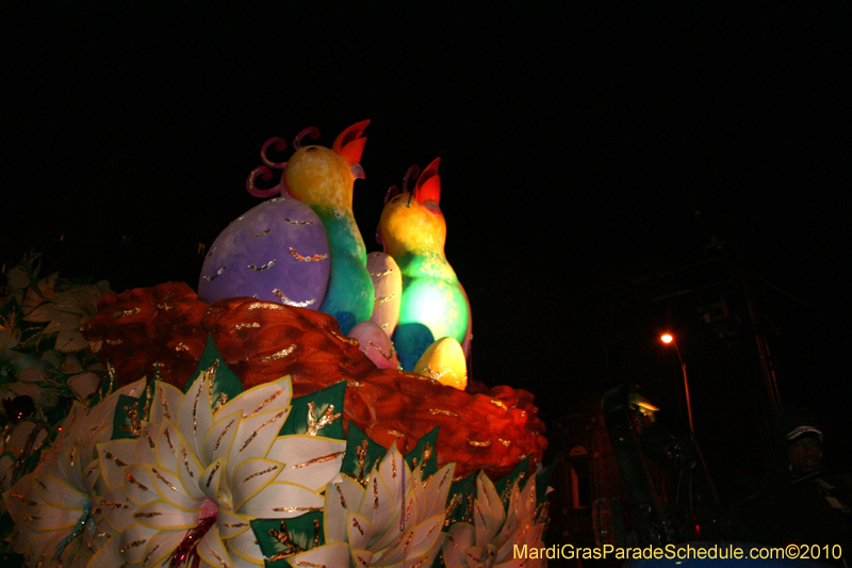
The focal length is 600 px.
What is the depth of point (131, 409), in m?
3.158
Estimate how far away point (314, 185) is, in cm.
513.3
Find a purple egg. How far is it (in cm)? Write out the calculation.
Position in the image: (269, 257)
Edge pixels: (201, 274), (327, 243)
Apparent size = √((327 - 201)² + (274 - 243)²) = 130 px
True size ≈ 93.1 cm
Depth = focal length · true size / apparent size = 600 · 93.1 / 130 = 429.7 cm
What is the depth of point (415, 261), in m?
5.822
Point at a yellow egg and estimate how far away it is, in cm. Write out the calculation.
Position in the image: (444, 363)
Edge pixels: (426, 350), (467, 379)
Apparent size = √((467 - 426)² + (379 - 350)²) = 50 px
True size ≈ 40.8 cm
Depth = focal length · true size / apparent size = 600 · 40.8 / 50 = 489.6 cm
